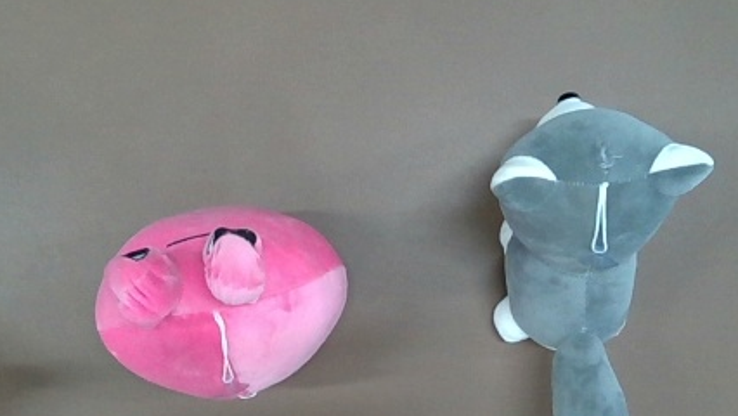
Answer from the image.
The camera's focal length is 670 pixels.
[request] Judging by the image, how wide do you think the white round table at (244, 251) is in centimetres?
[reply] I don't see any white round table in this image.
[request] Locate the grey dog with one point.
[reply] (584, 274)
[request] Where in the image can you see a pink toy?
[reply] (224, 305)
